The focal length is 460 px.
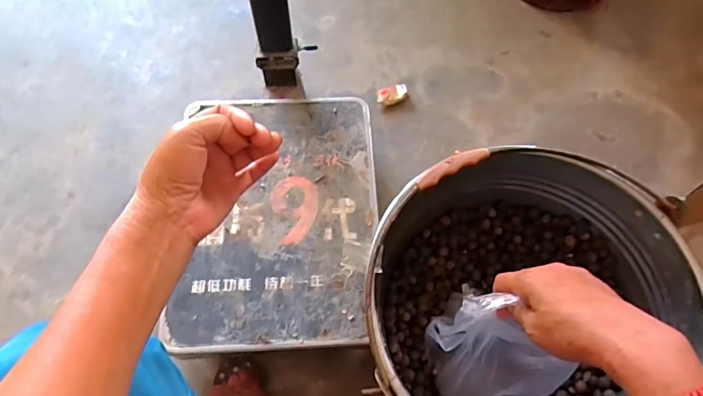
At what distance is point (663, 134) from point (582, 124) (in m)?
0.16

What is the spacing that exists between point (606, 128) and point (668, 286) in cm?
48.7

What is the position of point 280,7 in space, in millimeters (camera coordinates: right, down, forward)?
(-115, -307, 740)

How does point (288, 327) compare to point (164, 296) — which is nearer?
point (164, 296)

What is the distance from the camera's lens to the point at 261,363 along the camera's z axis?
2.321ft

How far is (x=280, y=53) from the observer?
2.630ft

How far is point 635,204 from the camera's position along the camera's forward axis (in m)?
0.50

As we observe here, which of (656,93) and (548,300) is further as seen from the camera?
(656,93)

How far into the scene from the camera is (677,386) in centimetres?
25.5

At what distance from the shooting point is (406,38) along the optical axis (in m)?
0.99

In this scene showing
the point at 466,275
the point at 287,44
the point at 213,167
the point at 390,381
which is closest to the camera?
the point at 213,167

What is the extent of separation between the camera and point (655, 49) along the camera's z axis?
988mm

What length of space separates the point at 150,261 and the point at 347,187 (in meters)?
0.45

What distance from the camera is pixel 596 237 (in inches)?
21.72

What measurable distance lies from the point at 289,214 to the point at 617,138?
0.64 metres

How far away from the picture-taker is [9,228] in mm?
777

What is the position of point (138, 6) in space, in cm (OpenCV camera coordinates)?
(-46.5, -41.8, 100.4)

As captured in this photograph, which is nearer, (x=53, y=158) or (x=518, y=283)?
(x=518, y=283)

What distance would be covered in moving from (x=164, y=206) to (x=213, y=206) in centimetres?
4.2

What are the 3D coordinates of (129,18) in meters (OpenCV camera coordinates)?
(-0.476, -0.384, 0.986)

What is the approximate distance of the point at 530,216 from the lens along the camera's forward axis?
22.98 inches

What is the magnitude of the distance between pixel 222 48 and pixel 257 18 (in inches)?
10.09

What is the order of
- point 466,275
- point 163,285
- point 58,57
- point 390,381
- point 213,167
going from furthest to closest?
point 58,57, point 466,275, point 390,381, point 213,167, point 163,285
